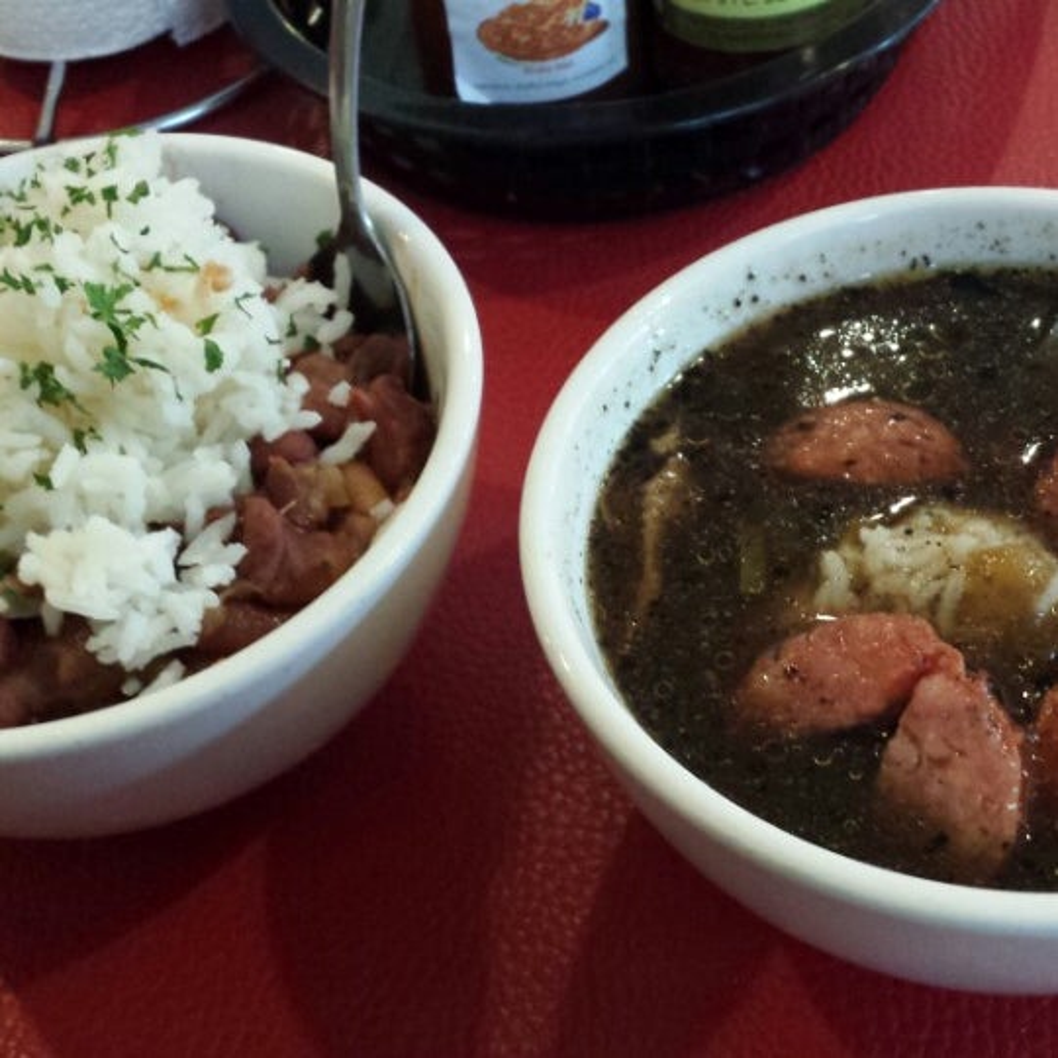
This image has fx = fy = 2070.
1. What length does the sliced sausage at (843, 673) have? Round it.
I make the sliced sausage at (843, 673) about 4 cm.
2. If I'm looking through this camera, how far away is the sliced sausage at (843, 673)? Round it.
Looks like 36 cm.
